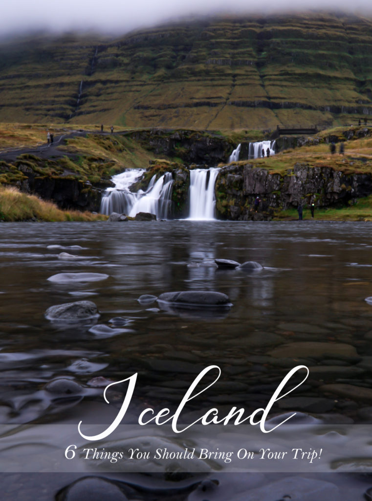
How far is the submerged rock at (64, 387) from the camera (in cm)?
224.6
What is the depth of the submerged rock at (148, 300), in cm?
483.4
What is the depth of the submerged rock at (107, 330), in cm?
349.8
